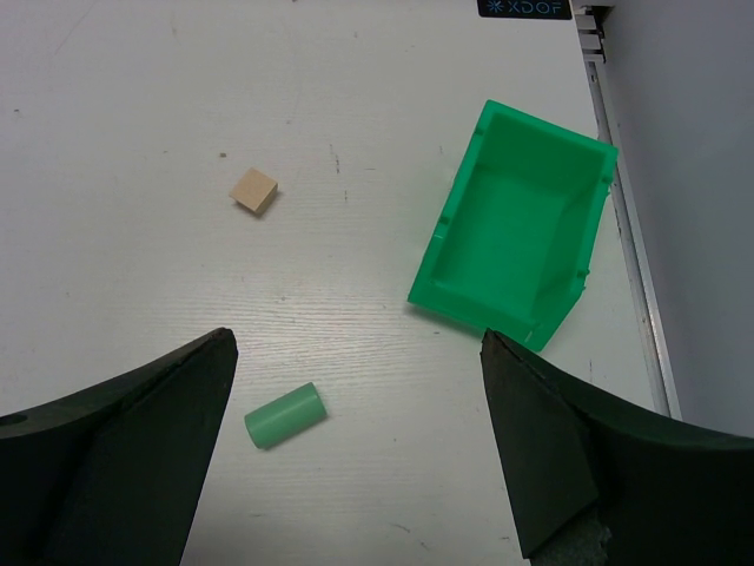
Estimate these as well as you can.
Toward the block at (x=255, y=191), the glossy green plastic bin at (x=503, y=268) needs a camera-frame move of 23.0 centimeters to the left, 6.9 centimeters up and 1.2 centimeters back.
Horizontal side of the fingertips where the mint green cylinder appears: left
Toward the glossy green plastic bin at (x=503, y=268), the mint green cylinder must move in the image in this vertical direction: up.
